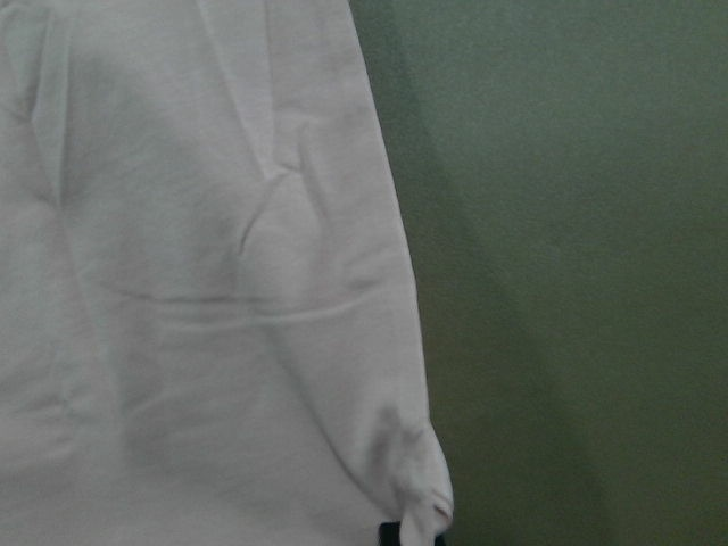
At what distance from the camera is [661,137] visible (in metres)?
0.15

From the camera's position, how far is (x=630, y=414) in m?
0.15

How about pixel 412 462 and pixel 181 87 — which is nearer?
pixel 412 462

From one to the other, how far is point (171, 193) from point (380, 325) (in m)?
0.08

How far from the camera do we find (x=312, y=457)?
0.17 m

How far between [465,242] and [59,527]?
165mm

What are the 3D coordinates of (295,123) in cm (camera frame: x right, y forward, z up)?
(-2.2, 16.7, 4.7)

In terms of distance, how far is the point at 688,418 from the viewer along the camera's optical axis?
153 millimetres

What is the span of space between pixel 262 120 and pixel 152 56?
43 millimetres

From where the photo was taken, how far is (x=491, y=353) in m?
0.16

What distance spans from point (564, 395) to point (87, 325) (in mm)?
153

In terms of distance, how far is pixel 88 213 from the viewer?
0.17 metres

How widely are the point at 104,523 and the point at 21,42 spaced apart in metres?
0.16

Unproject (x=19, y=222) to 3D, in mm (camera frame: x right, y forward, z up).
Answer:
(-114, 174, 16)

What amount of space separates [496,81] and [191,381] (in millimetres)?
134

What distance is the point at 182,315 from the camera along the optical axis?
17.0 centimetres

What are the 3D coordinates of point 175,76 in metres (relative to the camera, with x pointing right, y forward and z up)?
(-0.062, 0.171, 0.063)

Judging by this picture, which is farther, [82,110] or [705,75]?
[82,110]

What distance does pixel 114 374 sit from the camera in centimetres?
17.3

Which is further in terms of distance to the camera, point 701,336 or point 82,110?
point 82,110

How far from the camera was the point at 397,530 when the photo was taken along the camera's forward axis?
15.5cm
